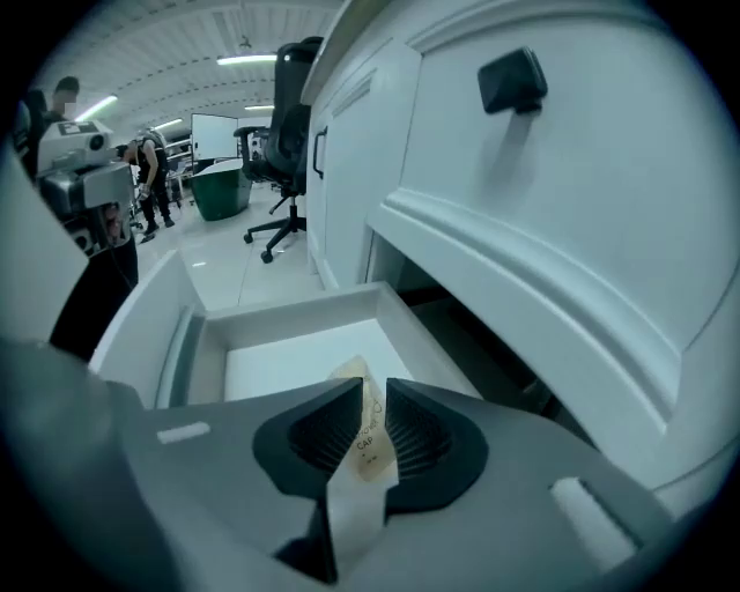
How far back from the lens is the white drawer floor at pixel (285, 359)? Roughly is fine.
19 centimetres
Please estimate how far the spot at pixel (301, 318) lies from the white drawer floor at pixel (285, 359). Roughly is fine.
5 centimetres
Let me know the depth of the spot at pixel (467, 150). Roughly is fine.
7 centimetres
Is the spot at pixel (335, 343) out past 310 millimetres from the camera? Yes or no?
no
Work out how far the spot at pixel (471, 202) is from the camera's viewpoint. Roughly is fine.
8 centimetres
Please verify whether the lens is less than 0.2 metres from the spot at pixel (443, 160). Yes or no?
yes
